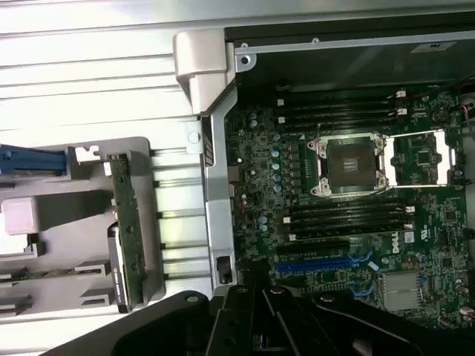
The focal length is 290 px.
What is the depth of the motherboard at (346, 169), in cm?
35.5
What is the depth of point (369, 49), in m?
0.22
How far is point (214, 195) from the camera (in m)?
0.21
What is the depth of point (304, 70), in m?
0.27
